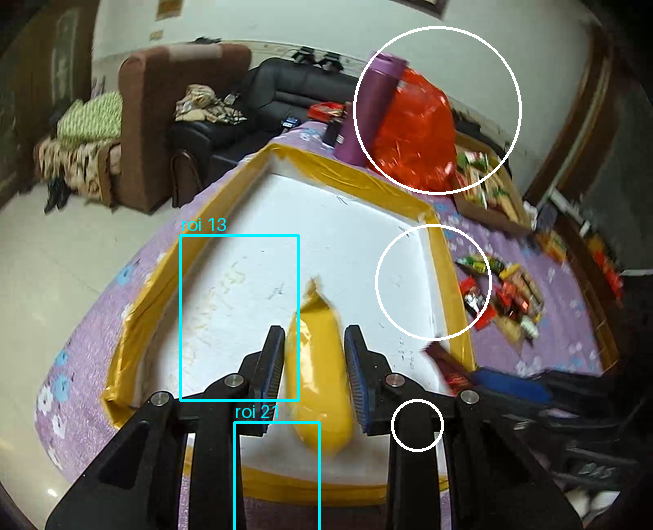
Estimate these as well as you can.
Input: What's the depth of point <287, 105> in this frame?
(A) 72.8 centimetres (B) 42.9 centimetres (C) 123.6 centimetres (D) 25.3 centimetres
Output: C
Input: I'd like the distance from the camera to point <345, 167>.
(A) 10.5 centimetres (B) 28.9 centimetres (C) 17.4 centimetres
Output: B
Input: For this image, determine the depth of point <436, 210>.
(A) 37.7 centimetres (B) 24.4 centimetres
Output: A
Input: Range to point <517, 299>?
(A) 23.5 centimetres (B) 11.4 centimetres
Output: A
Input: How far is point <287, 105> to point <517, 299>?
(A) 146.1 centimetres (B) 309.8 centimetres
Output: A
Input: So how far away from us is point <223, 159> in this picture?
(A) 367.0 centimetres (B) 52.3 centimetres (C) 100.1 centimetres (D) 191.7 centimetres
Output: C
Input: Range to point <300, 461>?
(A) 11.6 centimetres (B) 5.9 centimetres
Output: A
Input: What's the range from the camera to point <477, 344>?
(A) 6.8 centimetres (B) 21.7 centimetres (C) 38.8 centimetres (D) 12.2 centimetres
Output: B
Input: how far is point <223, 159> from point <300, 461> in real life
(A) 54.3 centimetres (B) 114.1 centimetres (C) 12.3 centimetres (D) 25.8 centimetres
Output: B
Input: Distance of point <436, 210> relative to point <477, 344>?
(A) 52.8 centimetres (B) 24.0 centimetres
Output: B
